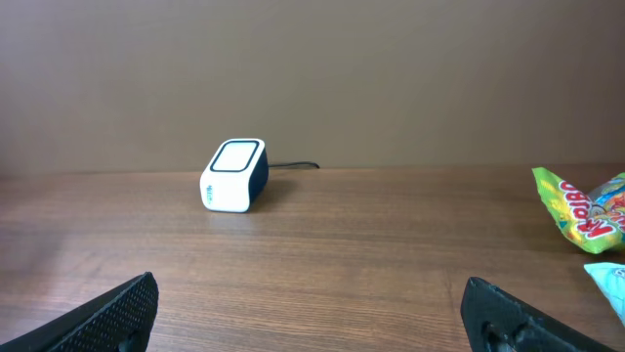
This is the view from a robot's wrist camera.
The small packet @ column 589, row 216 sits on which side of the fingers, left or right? right
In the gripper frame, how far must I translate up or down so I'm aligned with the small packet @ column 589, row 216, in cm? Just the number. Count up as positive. -11.9
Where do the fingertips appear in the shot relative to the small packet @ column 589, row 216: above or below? below
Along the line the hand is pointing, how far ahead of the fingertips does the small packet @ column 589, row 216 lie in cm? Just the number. 23.4
